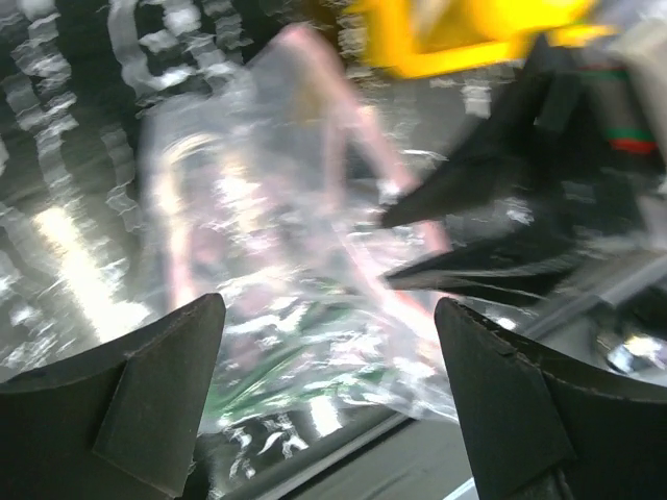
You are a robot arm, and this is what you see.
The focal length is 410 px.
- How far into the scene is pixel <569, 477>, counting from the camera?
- Pixel <569, 477> lies at roughly 6.7 cm from the camera.
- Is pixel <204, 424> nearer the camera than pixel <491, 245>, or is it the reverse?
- Of the two, pixel <204, 424> and pixel <491, 245>, the one nearest the camera is pixel <491, 245>.
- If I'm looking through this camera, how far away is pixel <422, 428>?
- Pixel <422, 428> sits 41.0 cm from the camera.
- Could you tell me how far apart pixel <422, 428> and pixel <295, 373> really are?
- A straight line from pixel <422, 428> to pixel <295, 373> would be 16.4 cm long.
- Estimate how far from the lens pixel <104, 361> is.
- Measured from the camera, pixel <104, 361> is 8.1 cm away.
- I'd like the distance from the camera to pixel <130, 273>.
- From the viewpoint of this photo, pixel <130, 273> is 26.2 cm away.
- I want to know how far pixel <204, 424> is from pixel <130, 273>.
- A straight line from pixel <204, 424> to pixel <130, 273> would be 13.0 cm long.
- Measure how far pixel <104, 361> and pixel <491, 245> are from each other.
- Taking depth into account, pixel <104, 361> and pixel <491, 245> are 14.5 cm apart.
